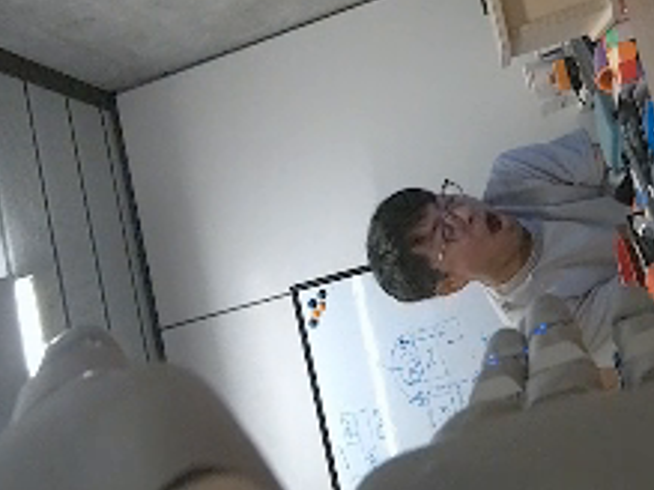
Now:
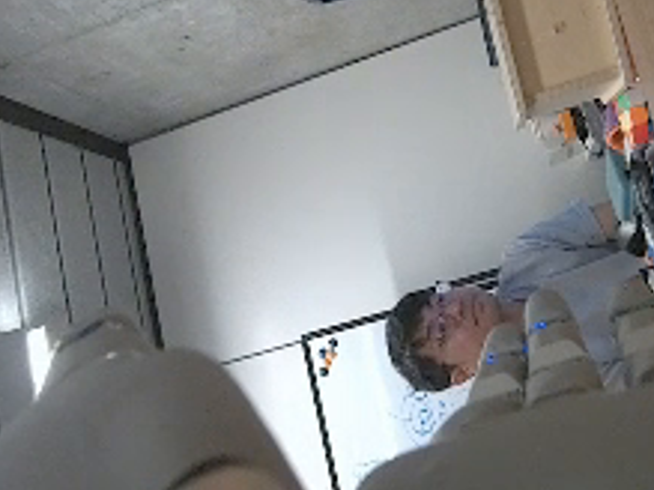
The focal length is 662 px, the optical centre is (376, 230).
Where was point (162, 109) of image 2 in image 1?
[149, 56]
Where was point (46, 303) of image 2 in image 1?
[34, 258]
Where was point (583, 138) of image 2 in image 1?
[576, 88]
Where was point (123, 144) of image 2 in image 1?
[111, 93]
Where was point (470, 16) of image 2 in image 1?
out of view
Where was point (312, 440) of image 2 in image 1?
[302, 390]
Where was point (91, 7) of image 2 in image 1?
out of view
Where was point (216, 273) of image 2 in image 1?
[206, 224]
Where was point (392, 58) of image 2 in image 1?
[384, 5]
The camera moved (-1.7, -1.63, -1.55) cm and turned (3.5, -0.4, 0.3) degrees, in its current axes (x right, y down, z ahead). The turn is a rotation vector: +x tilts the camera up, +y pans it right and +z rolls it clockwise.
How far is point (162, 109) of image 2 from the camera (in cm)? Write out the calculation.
Same point in image 1: (149, 56)
Lens distortion: small, but non-square pixels can throw off triangulation
Estimated depth ~ 241.2 cm
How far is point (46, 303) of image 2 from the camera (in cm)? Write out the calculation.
Same point in image 1: (34, 258)
Lens distortion: small
Corrected for the turn = (34, 258) rotated by (-3.5, 0.4, -0.3) degrees = (39, 300)
Shift in x = 39 - 46 = -7 px, too small to triangulate
Estimated depth ~ 199.0 cm
